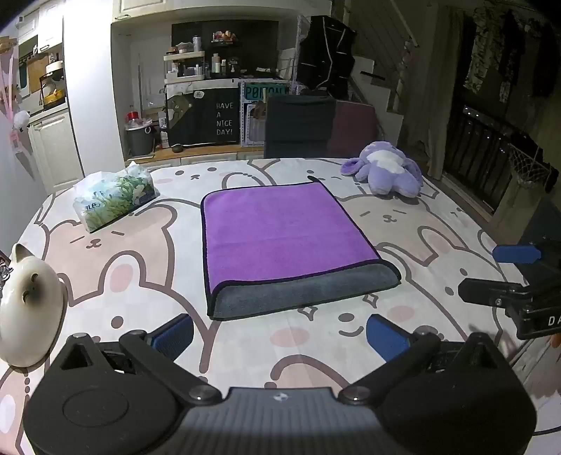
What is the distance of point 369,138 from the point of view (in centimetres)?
200.4

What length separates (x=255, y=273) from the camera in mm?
391

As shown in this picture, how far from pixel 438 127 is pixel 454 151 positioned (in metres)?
0.346

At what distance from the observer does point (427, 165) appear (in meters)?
2.610

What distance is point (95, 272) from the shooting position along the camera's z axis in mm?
365

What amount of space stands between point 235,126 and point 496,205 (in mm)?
2701

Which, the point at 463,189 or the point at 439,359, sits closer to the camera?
the point at 439,359

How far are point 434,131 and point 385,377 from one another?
3295mm

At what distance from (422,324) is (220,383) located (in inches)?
11.58

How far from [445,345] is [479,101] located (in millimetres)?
3163

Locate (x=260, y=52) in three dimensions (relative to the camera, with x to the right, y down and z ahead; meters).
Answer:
(-0.173, -1.835, 1.828)

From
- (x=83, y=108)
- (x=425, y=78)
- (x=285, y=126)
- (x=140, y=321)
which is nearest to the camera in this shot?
(x=140, y=321)

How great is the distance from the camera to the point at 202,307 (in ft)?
1.130

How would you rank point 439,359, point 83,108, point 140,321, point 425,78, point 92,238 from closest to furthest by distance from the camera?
point 439,359 < point 140,321 < point 92,238 < point 83,108 < point 425,78

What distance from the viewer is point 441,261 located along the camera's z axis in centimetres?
44.9

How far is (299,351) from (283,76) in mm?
2304

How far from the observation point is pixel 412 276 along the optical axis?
1.364ft

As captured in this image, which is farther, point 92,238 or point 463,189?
point 463,189

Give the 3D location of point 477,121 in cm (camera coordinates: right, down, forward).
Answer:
(214.2, -145.2, 194.1)

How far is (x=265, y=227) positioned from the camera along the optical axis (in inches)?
18.66

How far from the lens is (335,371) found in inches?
11.37

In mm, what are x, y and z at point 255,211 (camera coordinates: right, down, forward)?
(-47, -88, 509)

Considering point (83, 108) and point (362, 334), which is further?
point (83, 108)
